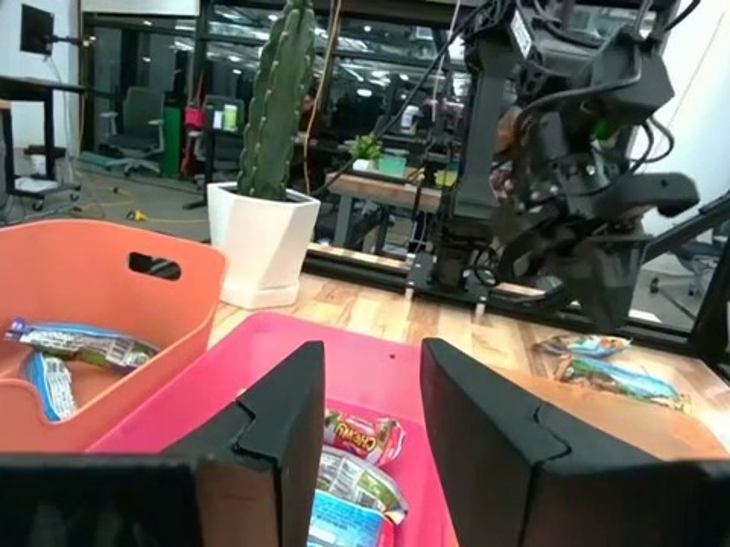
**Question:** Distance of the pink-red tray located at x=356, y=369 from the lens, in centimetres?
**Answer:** 46.4

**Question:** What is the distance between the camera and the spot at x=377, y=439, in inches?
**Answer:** 15.2

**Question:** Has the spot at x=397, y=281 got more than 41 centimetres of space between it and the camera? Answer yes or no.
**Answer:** Yes.

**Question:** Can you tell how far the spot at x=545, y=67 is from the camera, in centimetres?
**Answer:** 52.0

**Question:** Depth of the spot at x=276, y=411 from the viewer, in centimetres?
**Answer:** 7.1

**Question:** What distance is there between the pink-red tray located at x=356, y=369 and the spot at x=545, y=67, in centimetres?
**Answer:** 36.4

